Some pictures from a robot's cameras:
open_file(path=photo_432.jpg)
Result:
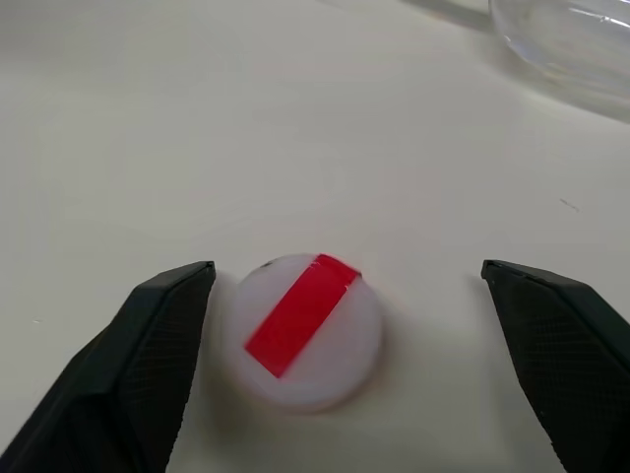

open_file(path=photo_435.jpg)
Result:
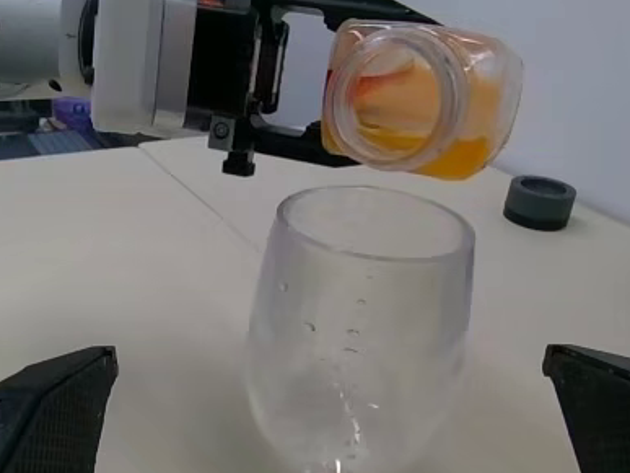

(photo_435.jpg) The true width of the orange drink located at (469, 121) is 4.6 centimetres.
